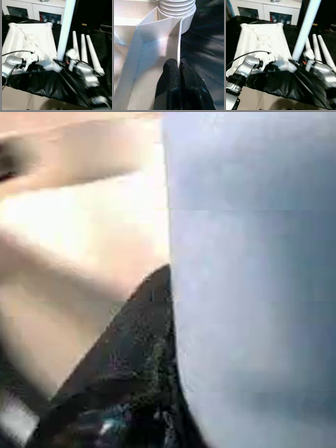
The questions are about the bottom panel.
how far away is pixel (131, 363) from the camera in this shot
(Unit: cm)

7.5

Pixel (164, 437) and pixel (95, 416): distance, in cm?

0.9

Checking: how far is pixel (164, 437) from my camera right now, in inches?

2.8

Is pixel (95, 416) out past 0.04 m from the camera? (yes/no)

Yes.

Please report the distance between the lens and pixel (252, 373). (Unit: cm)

6.0

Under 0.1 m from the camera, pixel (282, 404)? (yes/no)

Yes.

